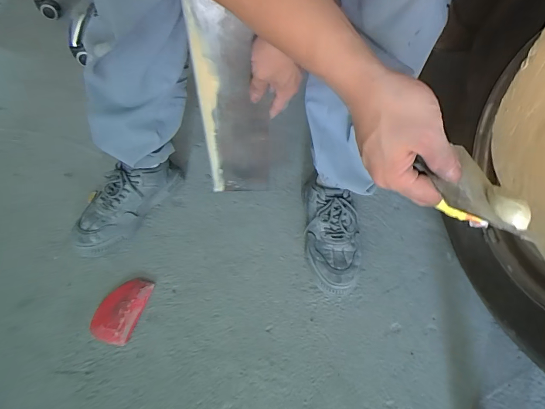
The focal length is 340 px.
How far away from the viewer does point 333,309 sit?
0.601m

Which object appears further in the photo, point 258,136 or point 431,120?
point 258,136

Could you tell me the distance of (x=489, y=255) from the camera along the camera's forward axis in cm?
57.7

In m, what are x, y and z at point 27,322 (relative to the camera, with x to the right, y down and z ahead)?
(-0.398, 0.192, 0.545)

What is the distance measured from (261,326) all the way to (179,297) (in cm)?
15.5

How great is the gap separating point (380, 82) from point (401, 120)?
32 mm

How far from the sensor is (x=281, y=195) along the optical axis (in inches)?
29.78

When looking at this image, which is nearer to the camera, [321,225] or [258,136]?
[258,136]

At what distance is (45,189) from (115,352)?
32.79 inches

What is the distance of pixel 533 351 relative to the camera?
49.4cm

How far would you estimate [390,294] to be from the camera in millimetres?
627

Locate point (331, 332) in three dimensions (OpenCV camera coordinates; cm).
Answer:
(10.2, 22.0, 58.0)

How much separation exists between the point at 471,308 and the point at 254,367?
409 millimetres

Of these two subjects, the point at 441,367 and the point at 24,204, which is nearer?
the point at 441,367

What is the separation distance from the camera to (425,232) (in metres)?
0.702

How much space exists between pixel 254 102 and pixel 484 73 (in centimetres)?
38.3

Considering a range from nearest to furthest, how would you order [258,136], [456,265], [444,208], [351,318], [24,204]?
[444,208], [258,136], [351,318], [456,265], [24,204]

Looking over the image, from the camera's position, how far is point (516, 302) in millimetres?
529

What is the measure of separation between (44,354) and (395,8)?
0.677m

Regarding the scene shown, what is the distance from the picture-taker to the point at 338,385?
534mm

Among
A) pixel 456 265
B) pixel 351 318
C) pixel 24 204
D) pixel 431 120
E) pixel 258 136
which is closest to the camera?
pixel 431 120

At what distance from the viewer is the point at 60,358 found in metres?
0.523

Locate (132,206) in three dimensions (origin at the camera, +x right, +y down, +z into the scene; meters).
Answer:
(-0.263, 0.004, 0.630)
